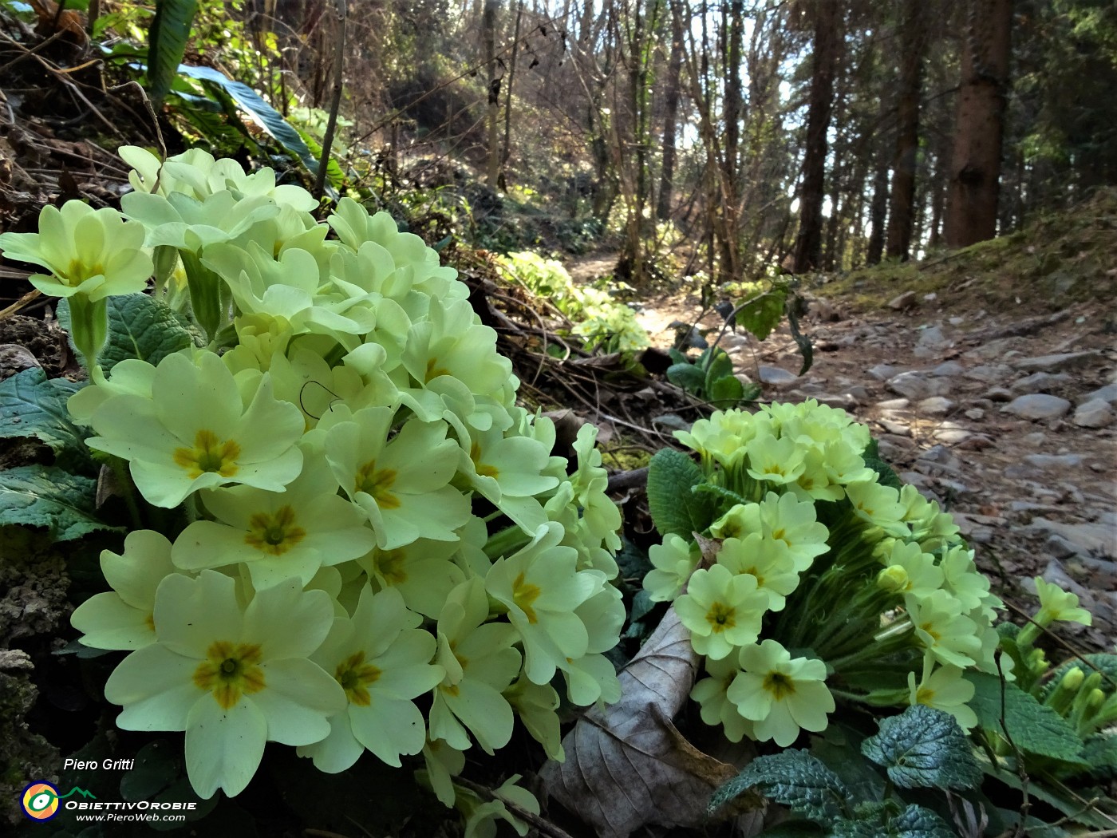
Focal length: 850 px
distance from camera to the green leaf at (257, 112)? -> 43.5 cm.
